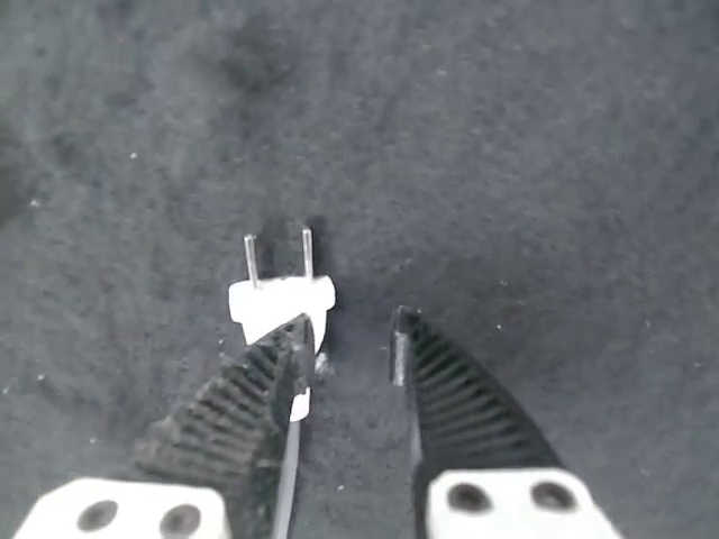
> Can you tell how far the surface at [80, 157] is from the camera?
4.4 inches
> How do the surface at [474, 504] and the surface at [517, 67] compare, which is closer to the camera?
The surface at [474, 504]
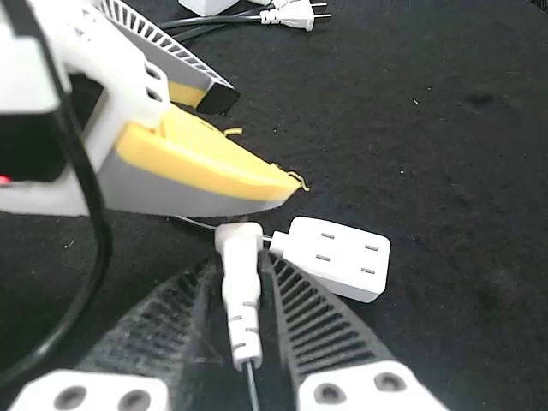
> Can you tell how far the surface at [463, 342] is from the camera?
7.4 inches
> How do the surface at [265, 31] and the surface at [126, 289] compare, which is closer to the camera?
The surface at [126, 289]
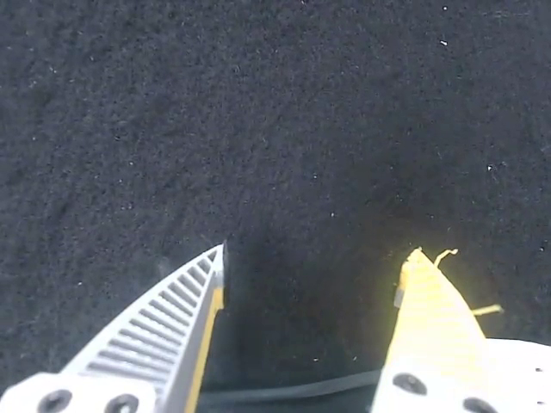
> Can you tell how far the surface at [212, 285] is from the camera?
4.6 inches
> How do the surface at [66, 163] and the surface at [278, 114] compare, which is closer to the camera?
The surface at [66, 163]
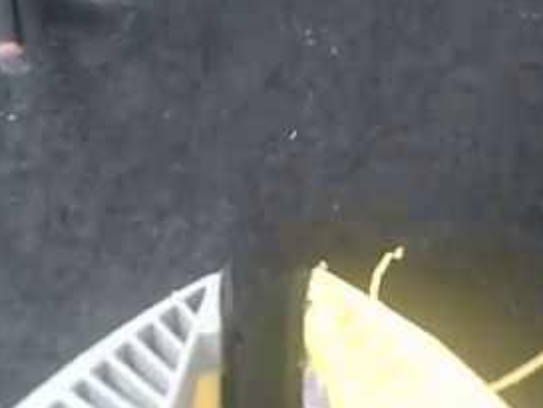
> Can you tell how far the surface at [502, 72] is from the camera?
5.3 inches
